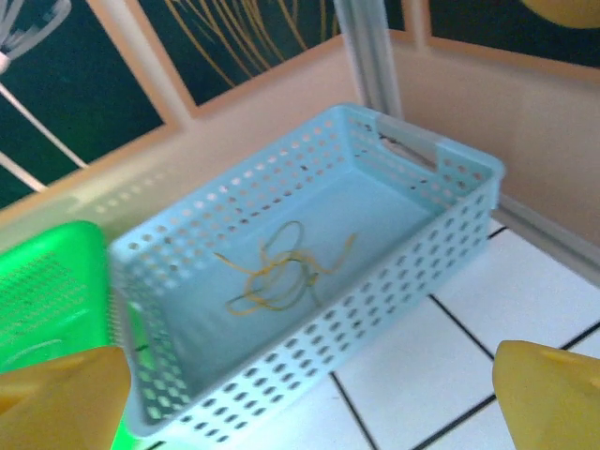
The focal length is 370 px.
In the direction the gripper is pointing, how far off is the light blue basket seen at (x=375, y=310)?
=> 14.2cm
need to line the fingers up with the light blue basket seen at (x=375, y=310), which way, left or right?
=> Right
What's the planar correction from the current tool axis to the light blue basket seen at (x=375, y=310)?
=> 5.1cm to the right, 9.7cm down
